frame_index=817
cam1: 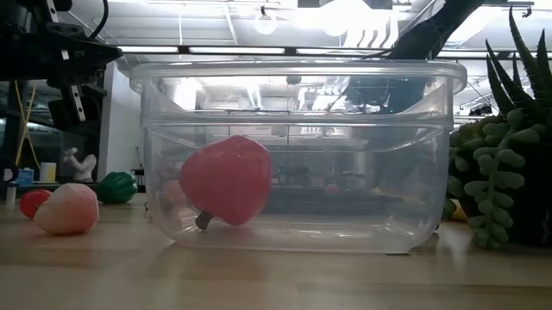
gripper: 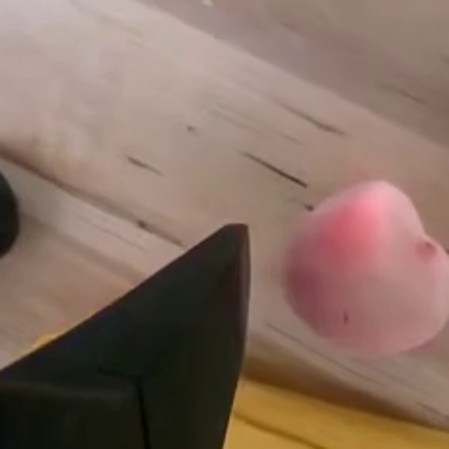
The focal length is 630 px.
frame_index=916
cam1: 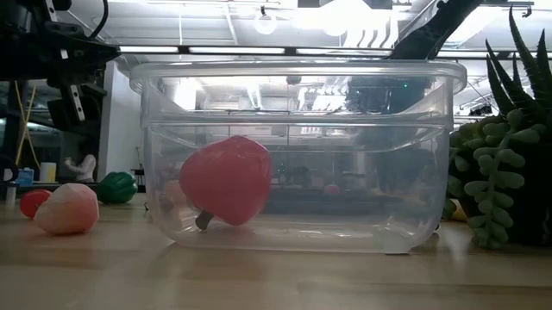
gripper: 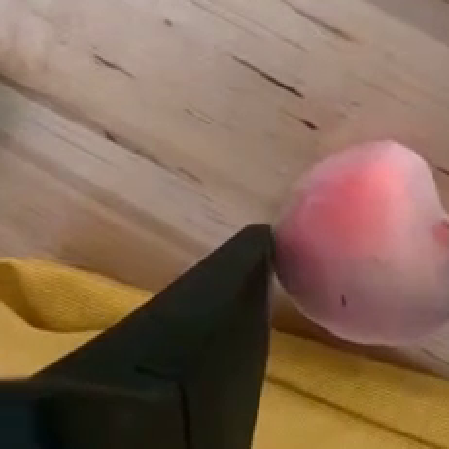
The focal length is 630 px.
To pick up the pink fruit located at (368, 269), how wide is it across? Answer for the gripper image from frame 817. 1.2 inches
